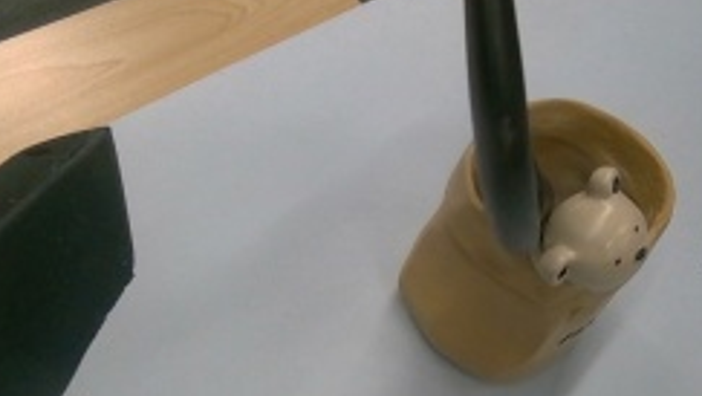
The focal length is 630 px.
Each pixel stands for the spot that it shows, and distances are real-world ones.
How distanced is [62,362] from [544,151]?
19.4cm

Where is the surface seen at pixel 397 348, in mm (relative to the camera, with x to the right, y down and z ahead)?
(18, 59, 243)

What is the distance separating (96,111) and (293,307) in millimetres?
153

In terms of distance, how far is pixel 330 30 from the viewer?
350mm

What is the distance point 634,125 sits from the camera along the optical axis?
338 mm

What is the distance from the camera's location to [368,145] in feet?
0.997

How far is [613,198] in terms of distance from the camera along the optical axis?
164mm

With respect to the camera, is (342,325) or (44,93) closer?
(342,325)

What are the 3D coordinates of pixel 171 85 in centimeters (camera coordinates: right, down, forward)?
(-9.4, -5.9, 33.7)

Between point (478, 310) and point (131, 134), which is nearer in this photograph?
point (478, 310)

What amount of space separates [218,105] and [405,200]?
0.334 feet

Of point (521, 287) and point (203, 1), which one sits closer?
point (521, 287)

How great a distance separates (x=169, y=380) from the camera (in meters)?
0.225

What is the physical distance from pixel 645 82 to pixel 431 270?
22.2 centimetres

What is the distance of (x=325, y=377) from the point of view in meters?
0.232

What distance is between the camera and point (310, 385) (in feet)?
0.754

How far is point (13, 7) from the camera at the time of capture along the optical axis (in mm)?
1227
